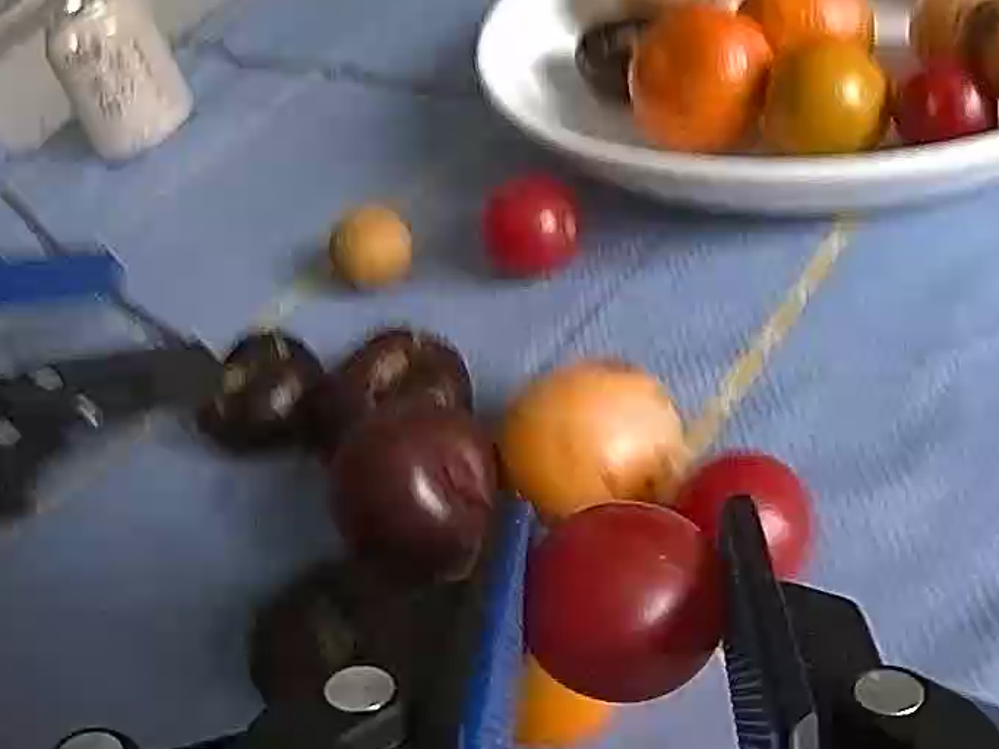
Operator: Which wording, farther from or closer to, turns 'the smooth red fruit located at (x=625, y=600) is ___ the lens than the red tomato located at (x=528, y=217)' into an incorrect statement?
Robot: Farther from.
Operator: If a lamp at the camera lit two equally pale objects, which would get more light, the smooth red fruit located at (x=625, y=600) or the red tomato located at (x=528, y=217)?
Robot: The smooth red fruit.
